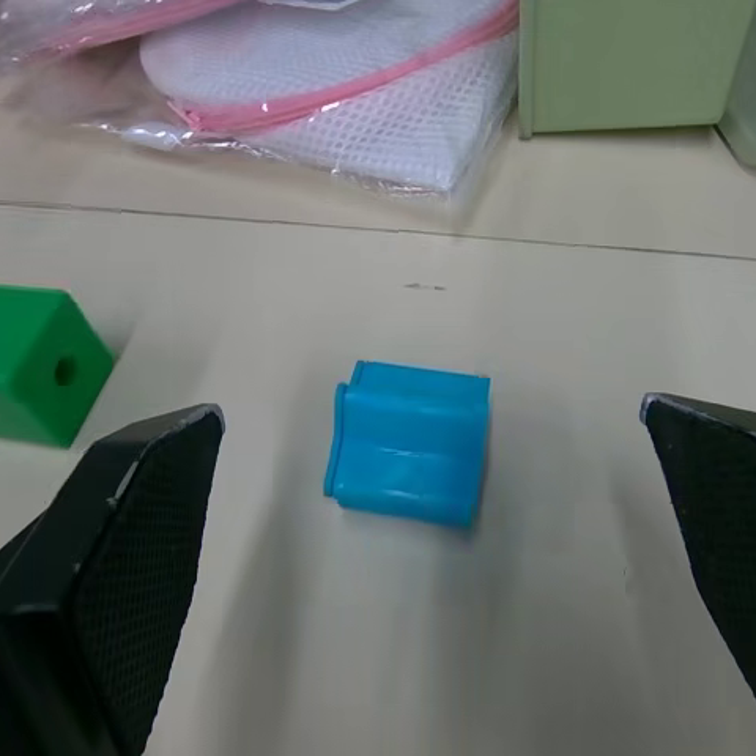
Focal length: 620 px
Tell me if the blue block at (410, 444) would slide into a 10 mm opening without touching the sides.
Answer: no
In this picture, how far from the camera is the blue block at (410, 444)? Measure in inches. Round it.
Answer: 5 in
